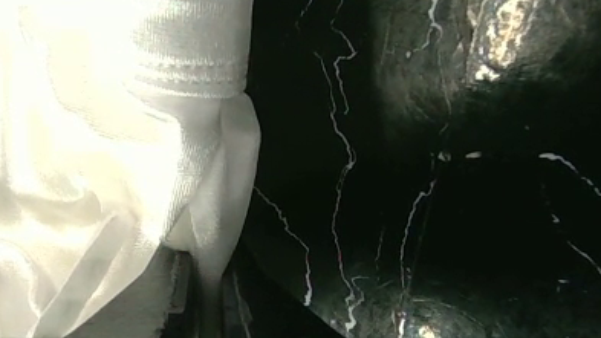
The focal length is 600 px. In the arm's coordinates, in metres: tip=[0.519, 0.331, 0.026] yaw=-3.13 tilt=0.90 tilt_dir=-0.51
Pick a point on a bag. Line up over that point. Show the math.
Bag: at (49, 124)
Where the gripper would land: (240, 218)
Gap right in the picture ~ -0.039 m
Gap up in the picture ~ 0.023 m
Picture right, in the arm's axes = (cos(yaw), sin(yaw)) = (cos(-3.13), sin(-3.13)) = (-1.000, -0.012)
Picture up, in the arm's axes = (-sin(yaw), cos(yaw)) = (0.012, -1.000)
Move = gap right * picture right + gap up * picture up = -0.039 * (-1.000, -0.012) + 0.023 * (0.012, -1.000) = (0.039, -0.023) m
Goal = tip + move = (0.519, 0.331) + (0.039, -0.023) = (0.558, 0.308) m
Distance to move = sqrt(0.039**2 + (-0.023)**2) = 0.045 m
Lined up before moving (within 0.02 m)? 0.045 >= 0.02, so no
